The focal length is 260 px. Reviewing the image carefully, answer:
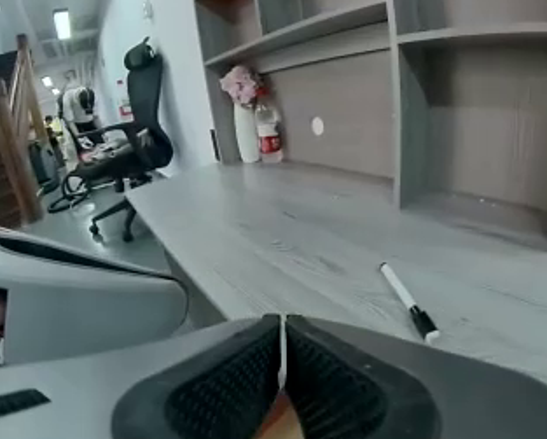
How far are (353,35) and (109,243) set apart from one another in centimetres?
163.6

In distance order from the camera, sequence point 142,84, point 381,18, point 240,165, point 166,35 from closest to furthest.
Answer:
point 381,18 → point 240,165 → point 166,35 → point 142,84

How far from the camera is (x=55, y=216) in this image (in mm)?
2060

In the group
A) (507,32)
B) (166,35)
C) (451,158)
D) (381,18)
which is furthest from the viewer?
(166,35)

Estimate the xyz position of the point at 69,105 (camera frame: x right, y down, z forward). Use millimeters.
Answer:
(-2354, -1230, 2404)

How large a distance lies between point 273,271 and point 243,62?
27.05 inches

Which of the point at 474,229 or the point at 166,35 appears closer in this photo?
the point at 474,229

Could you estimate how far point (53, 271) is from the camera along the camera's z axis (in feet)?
0.24

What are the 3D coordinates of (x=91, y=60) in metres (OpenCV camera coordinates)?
(-3.063, -2.551, 3.404)

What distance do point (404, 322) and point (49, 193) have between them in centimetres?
390.3

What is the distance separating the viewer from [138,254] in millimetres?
1334

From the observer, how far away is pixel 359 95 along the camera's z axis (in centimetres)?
52.8

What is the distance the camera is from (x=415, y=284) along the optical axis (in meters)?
0.27

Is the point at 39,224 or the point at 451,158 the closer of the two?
the point at 451,158

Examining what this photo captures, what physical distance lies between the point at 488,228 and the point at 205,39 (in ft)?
2.84

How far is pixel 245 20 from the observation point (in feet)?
2.20

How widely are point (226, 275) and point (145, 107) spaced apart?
1.52m

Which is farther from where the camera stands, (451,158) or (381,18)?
(451,158)

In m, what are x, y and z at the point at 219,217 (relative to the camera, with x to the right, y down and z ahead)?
(-0.104, -0.002, 0.501)

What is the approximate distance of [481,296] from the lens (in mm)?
228

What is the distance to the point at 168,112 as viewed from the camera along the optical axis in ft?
5.24

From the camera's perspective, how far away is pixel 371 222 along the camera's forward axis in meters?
0.40

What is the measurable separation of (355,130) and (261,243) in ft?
1.22
